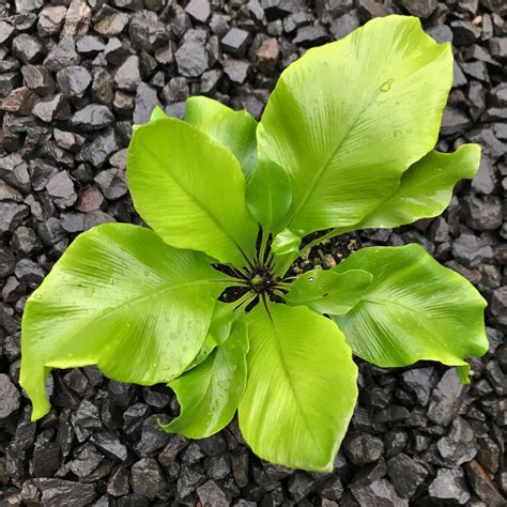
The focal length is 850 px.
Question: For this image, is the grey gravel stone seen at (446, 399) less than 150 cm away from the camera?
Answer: Yes.

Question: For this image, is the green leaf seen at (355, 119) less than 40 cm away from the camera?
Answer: No.

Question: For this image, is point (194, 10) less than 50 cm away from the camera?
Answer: No.

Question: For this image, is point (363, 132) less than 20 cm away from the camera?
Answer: No.

